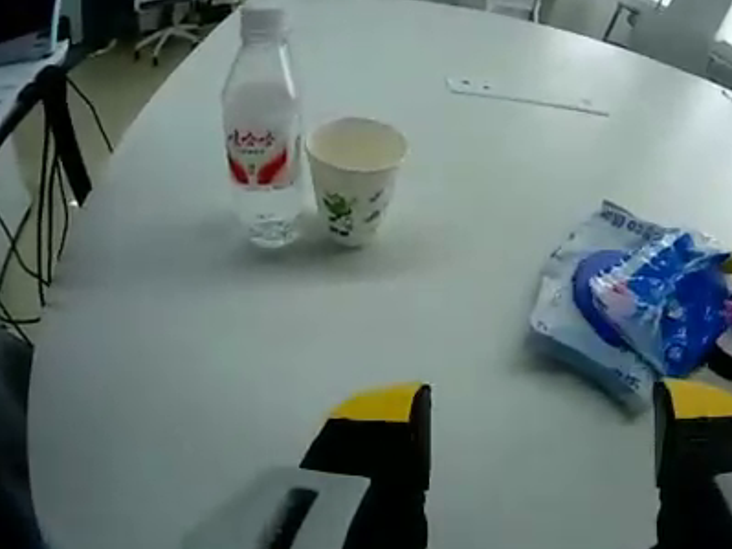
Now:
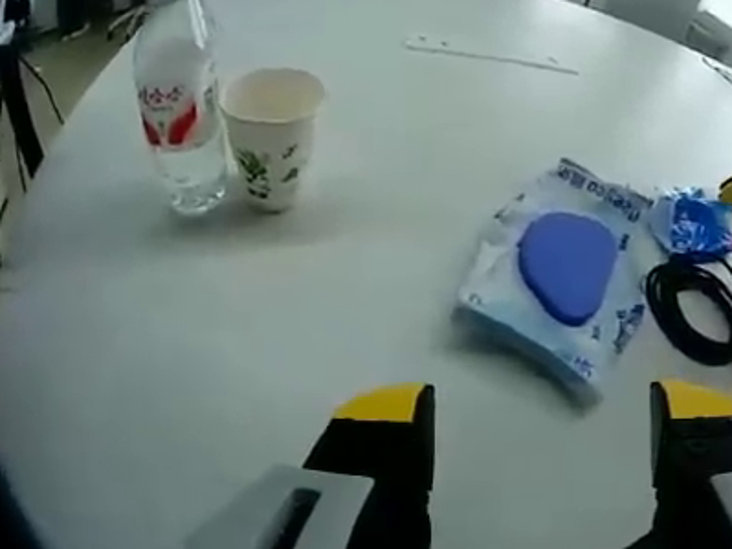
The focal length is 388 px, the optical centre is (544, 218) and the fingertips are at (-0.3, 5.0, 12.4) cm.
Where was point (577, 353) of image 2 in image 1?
[627, 371]
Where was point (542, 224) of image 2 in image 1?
[591, 261]
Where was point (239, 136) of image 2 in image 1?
[330, 181]
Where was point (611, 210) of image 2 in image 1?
[650, 246]
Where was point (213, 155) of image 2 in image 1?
[297, 194]
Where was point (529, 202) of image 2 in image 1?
[579, 242]
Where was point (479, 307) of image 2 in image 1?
[547, 332]
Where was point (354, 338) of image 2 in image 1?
[436, 360]
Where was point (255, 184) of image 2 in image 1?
[338, 223]
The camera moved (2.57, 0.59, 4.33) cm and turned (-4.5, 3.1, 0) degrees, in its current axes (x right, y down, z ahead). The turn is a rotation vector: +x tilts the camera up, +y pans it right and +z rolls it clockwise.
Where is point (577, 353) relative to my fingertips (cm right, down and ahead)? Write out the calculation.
Same point in image 1: (627, 371)
Lens distortion: too large to triangulate
Depth by eye ≈ 23.1 cm
Right of the camera ≈ 2.1 cm
Down from the camera ≈ 8.5 cm
Offset = (right, down, depth) - fingertips = (2.1, 8.5, 23.1) - (-0.3, 5.0, 12.4) = (2.4, 3.5, 10.7) cm
Between the fingers? no
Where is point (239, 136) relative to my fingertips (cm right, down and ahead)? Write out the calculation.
Same point in image 1: (330, 181)
Lens distortion: too large to triangulate
Depth by eye ≈ 17.3 cm
Right of the camera ≈ -18.0 cm
Down from the camera ≈ -4.8 cm
Offset = (right, down, depth) - fingertips = (-18.0, -4.8, 17.3) - (-0.3, 5.0, 12.4) = (-17.7, -9.8, 4.9) cm
Between the fingers? no
